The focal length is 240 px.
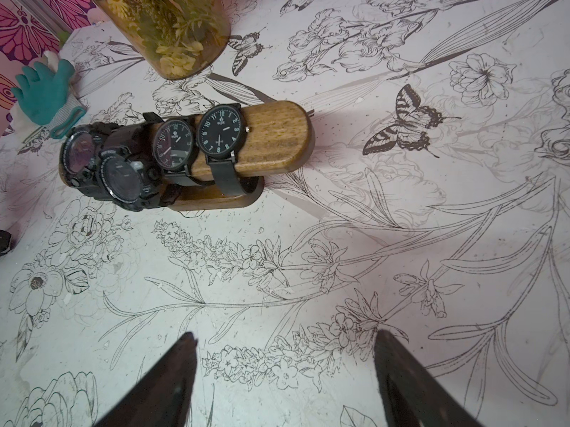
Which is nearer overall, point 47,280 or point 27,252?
point 47,280

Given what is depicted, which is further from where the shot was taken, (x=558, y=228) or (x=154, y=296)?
(x=154, y=296)

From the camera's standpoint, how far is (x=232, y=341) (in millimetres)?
214

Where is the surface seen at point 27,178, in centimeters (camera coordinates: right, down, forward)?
(-43.5, -5.6, 40.3)

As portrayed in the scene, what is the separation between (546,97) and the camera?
0.212m

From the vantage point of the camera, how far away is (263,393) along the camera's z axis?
193mm

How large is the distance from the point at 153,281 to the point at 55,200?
242mm

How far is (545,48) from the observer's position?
228 mm

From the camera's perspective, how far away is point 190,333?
0.747 ft

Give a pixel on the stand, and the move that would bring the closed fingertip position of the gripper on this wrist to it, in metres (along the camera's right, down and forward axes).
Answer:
(274, 136), offset (-0.008, -0.102, 0.081)

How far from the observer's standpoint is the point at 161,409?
0.073 m

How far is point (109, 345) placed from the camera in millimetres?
247

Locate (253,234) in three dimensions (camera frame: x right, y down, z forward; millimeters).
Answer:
(-32, 19, 246)

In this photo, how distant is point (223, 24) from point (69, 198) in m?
0.335

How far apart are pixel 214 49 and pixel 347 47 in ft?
0.664

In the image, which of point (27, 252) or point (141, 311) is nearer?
point (141, 311)

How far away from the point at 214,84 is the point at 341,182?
24.4cm

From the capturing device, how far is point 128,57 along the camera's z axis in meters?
0.454
